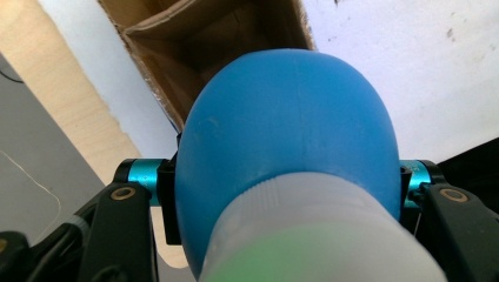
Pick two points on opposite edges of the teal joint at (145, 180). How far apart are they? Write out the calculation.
Physical size: about 1.1 cm
Edge pixels: (128, 179), (156, 182)
Size in the image = sqrt((156 - 128)^2 + (182 - 179)^2) = 28 px
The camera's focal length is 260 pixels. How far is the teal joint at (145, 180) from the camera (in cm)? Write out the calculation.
Distance = focal length * physical size / size in the image = 260 * 1.1 / 28 = 10.2 cm
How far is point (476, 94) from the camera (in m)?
0.329
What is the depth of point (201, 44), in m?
0.302
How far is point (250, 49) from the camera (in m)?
0.304
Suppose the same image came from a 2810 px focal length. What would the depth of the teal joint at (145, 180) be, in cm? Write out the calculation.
Distance = focal length * physical size / size in the image = 2810 * 1.1 / 28 = 110.4 cm
